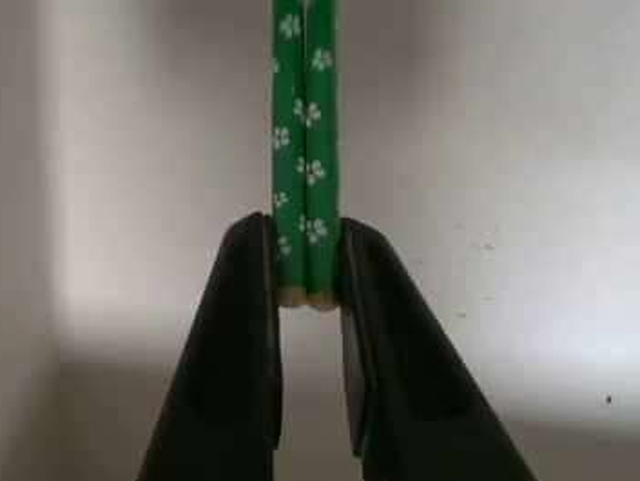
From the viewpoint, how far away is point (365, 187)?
0.711 ft

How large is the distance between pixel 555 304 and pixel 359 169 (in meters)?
0.087

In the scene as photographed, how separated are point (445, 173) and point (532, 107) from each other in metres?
0.034

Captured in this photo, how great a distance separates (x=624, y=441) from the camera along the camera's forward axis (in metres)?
0.239

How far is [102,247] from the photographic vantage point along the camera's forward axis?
0.749ft

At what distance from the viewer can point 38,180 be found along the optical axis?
20.5 cm

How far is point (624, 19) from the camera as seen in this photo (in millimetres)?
193

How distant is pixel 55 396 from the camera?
0.234m

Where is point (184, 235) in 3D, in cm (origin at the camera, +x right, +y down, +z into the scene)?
(-5.4, -0.2, 22.8)

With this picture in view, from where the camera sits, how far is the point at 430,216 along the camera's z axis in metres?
0.218

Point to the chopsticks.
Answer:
[305,93]

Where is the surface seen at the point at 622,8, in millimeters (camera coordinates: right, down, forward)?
(92, -71, 192)

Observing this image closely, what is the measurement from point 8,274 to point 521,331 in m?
0.187

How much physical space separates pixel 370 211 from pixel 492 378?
3.20 inches

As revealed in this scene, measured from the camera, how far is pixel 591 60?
19.7 centimetres
